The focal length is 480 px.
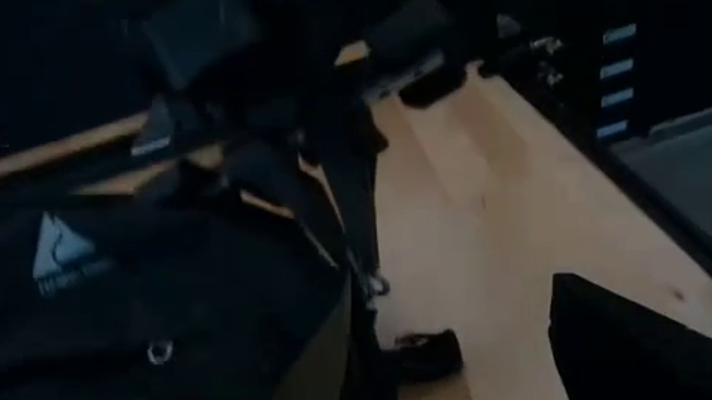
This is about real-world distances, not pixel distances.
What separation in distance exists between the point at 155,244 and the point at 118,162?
411 mm

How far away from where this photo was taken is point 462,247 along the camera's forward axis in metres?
0.36

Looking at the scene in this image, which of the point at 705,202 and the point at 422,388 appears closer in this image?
the point at 422,388

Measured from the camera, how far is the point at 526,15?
56.5 cm

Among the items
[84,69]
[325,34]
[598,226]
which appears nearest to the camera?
[325,34]

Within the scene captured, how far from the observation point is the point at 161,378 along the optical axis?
0.23 metres

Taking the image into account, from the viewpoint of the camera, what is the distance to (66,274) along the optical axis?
0.878 feet

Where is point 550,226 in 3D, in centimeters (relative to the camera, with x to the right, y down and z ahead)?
(14.5, 2.0, 34.7)

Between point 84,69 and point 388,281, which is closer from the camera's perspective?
point 388,281

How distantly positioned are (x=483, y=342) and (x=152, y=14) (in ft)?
0.80

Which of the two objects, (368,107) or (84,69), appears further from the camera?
(84,69)

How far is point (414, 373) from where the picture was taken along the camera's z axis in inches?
11.13

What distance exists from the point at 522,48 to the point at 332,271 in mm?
461

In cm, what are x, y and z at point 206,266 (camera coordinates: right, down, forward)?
(-7.2, 3.3, 24.1)

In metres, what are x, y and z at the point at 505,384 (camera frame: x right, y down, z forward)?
(0.085, 0.105, 0.265)

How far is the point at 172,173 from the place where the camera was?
0.26m

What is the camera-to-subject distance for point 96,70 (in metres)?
1.21

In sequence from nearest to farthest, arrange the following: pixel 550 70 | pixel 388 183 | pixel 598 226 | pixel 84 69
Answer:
pixel 598 226, pixel 388 183, pixel 550 70, pixel 84 69

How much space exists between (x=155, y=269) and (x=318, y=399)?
19.7 cm

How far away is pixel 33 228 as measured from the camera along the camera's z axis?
0.907 ft

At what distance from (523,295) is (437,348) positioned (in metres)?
0.07

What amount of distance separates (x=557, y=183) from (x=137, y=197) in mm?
303

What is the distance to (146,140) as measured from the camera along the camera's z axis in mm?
618
